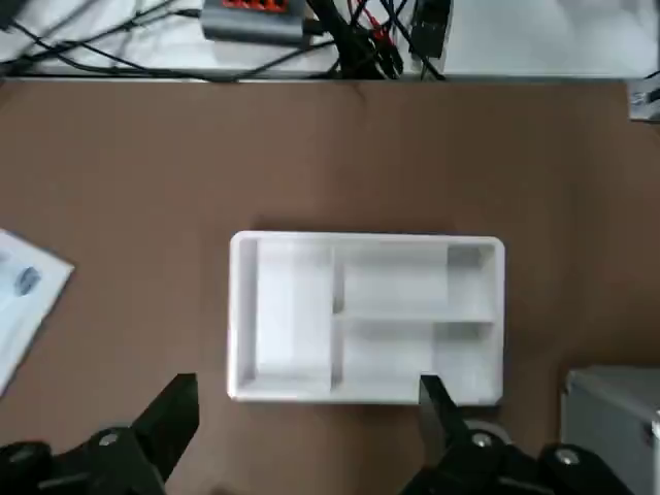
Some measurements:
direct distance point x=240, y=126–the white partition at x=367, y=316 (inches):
8.5
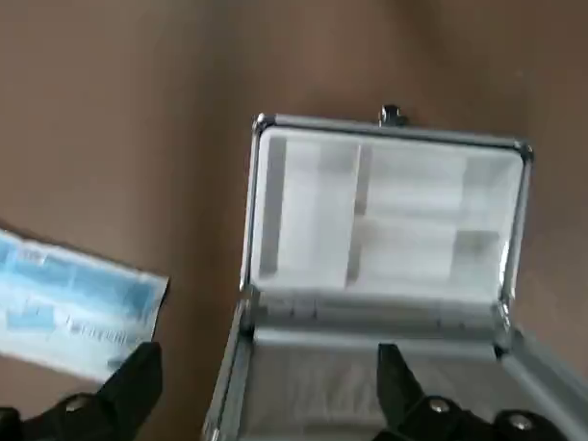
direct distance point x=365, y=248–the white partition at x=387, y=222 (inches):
1.3
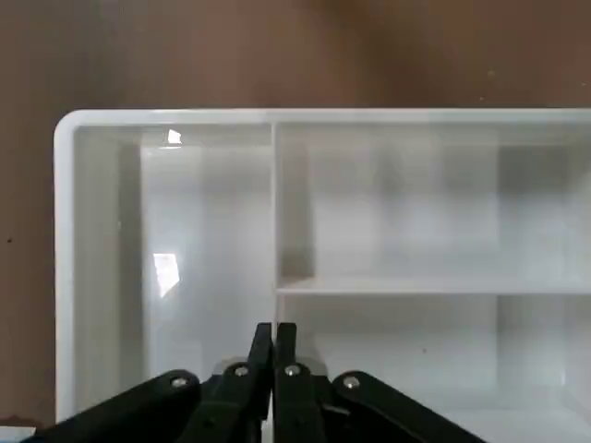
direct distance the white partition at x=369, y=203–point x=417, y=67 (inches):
8.0
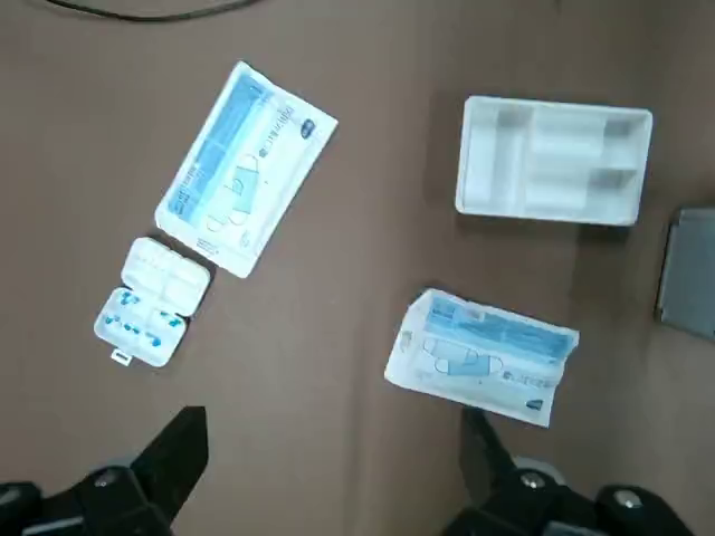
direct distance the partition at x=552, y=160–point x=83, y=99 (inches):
24.7
